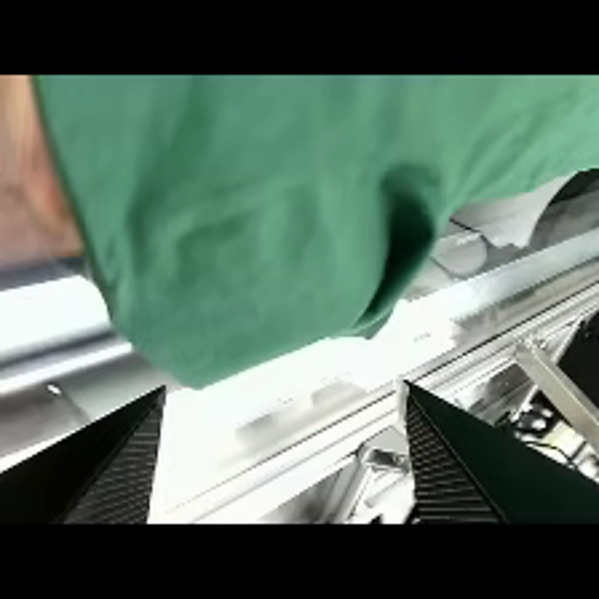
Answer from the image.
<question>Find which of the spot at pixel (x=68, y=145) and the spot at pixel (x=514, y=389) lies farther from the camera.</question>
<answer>spot at pixel (x=514, y=389)</answer>
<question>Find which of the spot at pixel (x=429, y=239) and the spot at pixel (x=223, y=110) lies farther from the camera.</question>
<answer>spot at pixel (x=429, y=239)</answer>
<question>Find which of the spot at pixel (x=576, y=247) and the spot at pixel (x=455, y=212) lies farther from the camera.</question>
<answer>spot at pixel (x=576, y=247)</answer>
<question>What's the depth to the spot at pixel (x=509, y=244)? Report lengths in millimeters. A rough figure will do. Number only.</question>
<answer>462</answer>
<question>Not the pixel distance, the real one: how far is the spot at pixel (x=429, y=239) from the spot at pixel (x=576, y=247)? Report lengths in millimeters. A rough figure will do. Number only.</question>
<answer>328</answer>
